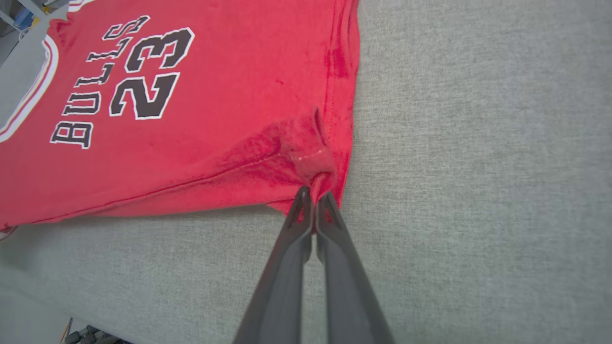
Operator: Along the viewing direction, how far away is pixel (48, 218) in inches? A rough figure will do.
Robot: 7 inches
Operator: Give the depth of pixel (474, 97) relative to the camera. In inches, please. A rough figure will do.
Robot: 5 inches
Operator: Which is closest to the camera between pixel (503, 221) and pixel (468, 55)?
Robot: pixel (503, 221)
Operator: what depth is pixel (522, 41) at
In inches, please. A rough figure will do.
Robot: 5 inches
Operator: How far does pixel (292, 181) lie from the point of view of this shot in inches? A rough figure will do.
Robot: 5 inches
